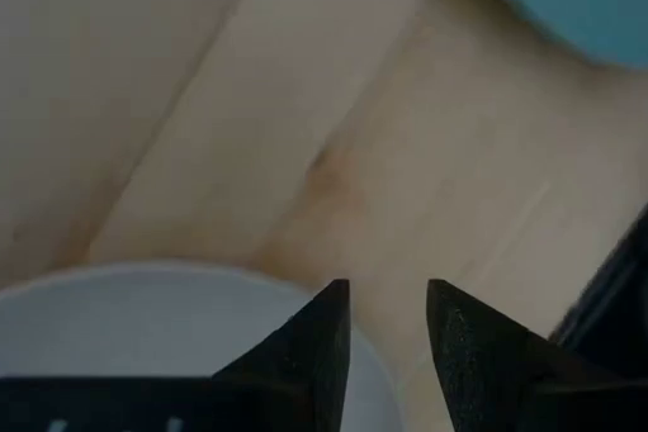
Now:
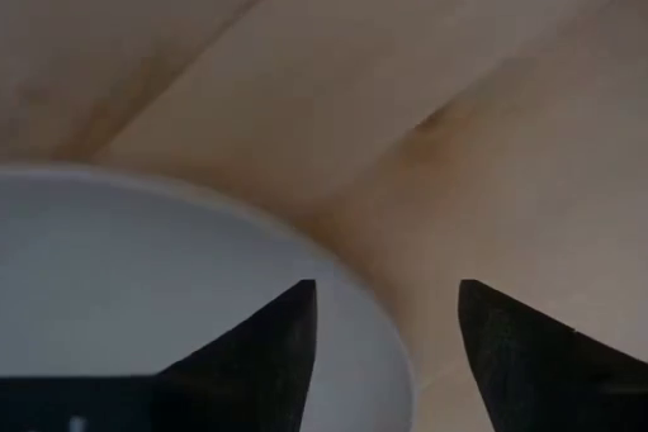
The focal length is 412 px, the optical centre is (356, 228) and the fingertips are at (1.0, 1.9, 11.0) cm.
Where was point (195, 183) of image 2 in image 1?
[165, 257]
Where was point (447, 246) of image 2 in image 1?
[372, 251]
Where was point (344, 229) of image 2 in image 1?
[287, 263]
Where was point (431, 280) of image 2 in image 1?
[376, 286]
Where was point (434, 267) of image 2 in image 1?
[371, 272]
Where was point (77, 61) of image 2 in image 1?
[51, 195]
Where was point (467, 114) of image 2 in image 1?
[343, 149]
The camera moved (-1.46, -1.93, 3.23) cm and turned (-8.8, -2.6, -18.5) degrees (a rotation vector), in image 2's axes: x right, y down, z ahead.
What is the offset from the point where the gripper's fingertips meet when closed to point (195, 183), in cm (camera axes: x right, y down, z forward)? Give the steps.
Same point in image 1: (165, 257)
Lens distortion: small
Corrected for the turn = (165, 257) rotated by (8.8, 2.6, 18.5) degrees = (196, 136)
Shift in y = 136 − 183 = -47 px
Pixels from centre = 136 − 228 = -92 px
Depth = (focal length × move down − pixels from centre × move ahead) ÷ shift = (412 × (-1.93) − (-92) × 3.23) ÷ (-47) = (-795.16 − (-297.16)) ÷ (-47) = -498 ÷ (-47) = 10.6 cm
Right of the camera = (x − centre x) × depth ÷ focal length = (195 − 356) × 10.6 ÷ 412 = -4.1 cm
Down from the camera = (y − centre y) × depth ÷ focal length = (183 − 228) × 10.6 ÷ 412 = -1.2 cm
Offset = (right, down, depth) − fingertips = (-4.1, -1.2, 10.6) − (1.0, 1.9, 11.0) = (-5.1, -3.1, -0.4) cm
Is that point where the fingertips would close? no
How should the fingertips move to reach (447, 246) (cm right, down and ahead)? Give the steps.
Same point in image 1: (372, 251)
Lens distortion: small
Corrected for the turn = (372, 251) rotated by (8.8, 2.6, 18.5) degrees = (393, 196)
Shift in x = 393 − 447 = -54 px
Pixels from centre = 393 − 356 = 37 px
Depth = (focal length × move right − pixels from centre × move ahead) ÷ shift = (412 × (-1.46) − 37 × 3.23) ÷ (-54) = (-601.52 − 119.51) ÷ (-54) = -721.03 ÷ (-54) = 13.4 cm
Right of the camera = (x − centre x) × depth ÷ focal length = (447 − 356) × 13.4 ÷ 412 = 3.0 cm
Down from the camera = (y − centre y) × depth ÷ focal length = (246 − 228) × 13.4 ÷ 412 = 0.6 cm
Offset = (right, down, depth) − fingertips = (3.0, 0.6, 13.4) − (1.0, 1.9, 11.0) = (2.0, -1.3, 2.4) cm
Is that point where the fingertips would close? no
